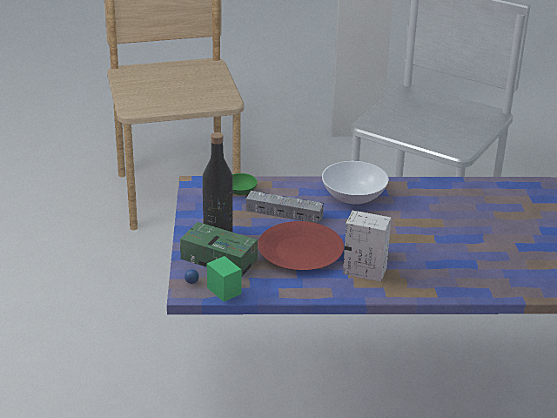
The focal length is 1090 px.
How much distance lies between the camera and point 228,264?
2.585 m

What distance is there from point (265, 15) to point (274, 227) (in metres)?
2.990

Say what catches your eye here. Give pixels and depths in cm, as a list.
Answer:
- bowl [354,181]: 303.8 cm
- box [285,206]: 287.7 cm

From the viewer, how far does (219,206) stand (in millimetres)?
2717

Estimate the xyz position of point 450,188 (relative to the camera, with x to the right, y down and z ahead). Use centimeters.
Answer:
(48.1, -5.7, 303.9)

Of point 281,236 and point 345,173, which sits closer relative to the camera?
point 281,236

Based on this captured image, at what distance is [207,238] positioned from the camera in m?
2.697

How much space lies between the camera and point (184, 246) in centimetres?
269.9

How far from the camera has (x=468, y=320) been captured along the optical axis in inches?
138.22

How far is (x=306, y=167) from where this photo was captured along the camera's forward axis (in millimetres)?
4315

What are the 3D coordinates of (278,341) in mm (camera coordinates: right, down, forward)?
(-1, 416, 3404)

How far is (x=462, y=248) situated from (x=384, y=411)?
625 mm

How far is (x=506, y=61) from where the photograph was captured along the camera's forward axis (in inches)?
144.17

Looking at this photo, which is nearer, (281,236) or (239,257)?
(239,257)

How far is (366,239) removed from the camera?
8.562ft

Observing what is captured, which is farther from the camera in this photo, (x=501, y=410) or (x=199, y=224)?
(x=501, y=410)

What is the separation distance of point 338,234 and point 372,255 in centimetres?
22.1

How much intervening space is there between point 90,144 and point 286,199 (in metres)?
1.744
